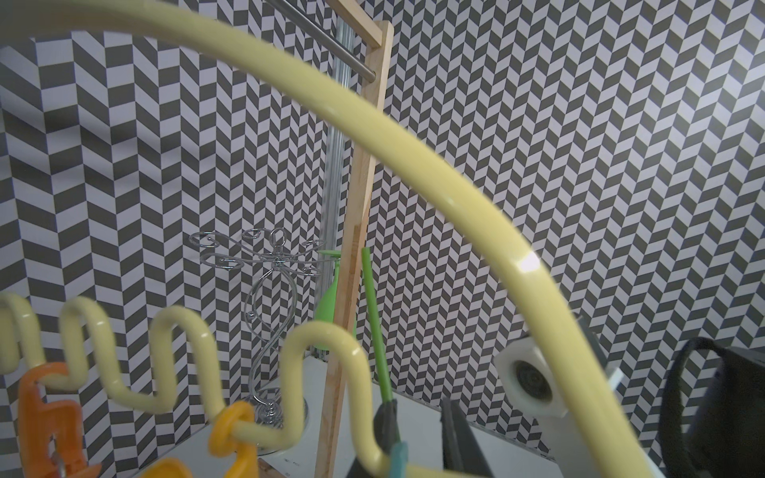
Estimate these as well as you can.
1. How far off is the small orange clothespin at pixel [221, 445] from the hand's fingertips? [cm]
5.9 cm
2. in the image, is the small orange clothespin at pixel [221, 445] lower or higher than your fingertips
lower
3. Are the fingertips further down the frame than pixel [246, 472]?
no
